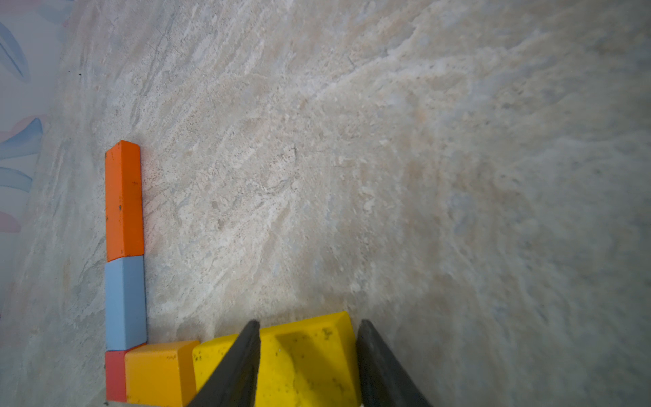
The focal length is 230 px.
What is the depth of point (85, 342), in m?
0.21
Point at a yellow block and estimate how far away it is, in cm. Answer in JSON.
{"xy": [159, 365], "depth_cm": 13.7}
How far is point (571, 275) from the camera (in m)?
0.07
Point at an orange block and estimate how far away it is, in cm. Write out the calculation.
Pixel: (125, 235)
Edges: (121, 140), (125, 256)
Size in pixels = √((125 - 121)² + (256 - 140)²) = 116 px
True size ≈ 8.7 cm
Depth = focal length · true size / size in pixels = 230 · 8.7 / 116 = 17.2 cm
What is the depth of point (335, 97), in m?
0.11
